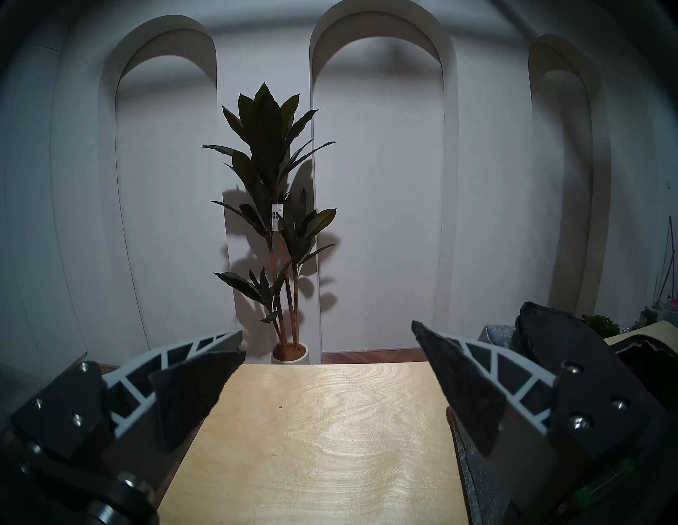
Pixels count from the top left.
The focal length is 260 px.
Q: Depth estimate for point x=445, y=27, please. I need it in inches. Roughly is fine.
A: 46in
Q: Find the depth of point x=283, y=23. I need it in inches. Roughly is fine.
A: 45in
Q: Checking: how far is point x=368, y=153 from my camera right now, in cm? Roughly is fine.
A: 151cm
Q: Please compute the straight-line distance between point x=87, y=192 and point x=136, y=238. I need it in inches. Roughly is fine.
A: 17in
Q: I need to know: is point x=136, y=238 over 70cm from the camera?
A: yes
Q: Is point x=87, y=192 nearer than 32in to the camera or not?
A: no
